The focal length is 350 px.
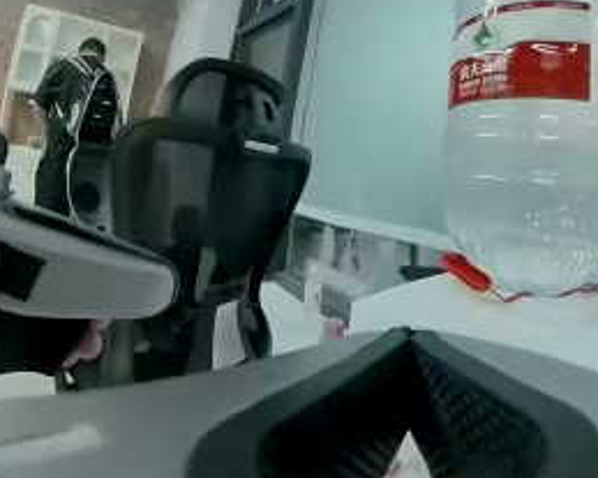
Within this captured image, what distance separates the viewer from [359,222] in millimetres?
1337

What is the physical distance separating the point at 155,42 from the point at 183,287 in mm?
2875

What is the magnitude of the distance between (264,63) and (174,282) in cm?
208.8

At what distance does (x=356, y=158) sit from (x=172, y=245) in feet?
2.743

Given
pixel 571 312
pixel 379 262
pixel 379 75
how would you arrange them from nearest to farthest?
pixel 571 312, pixel 379 75, pixel 379 262

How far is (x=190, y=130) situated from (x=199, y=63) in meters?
0.143

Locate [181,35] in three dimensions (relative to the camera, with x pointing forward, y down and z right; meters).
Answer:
(2.552, -1.540, -1.020)

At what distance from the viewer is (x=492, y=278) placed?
1.022ft

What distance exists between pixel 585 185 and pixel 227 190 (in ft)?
2.148

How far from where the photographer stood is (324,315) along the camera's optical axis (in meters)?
1.456

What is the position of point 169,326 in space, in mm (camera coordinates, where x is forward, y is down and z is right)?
(758, 183, -270)

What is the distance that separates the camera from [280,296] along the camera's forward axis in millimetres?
1638

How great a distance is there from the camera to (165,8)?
9.038 ft

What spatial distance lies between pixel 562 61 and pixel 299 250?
163.0 cm

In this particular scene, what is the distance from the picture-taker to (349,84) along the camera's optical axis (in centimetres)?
134.4

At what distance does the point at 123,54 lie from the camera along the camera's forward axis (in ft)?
8.736

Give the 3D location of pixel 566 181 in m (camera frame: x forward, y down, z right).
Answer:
(0.237, -0.042, 0.226)

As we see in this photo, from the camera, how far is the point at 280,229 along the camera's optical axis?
945 mm

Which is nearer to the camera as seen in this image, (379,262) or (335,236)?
(379,262)

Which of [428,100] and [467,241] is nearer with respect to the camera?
[467,241]

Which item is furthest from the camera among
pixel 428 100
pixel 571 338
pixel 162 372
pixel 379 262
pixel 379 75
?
pixel 379 262

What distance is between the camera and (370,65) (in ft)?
4.057

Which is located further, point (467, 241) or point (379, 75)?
point (379, 75)
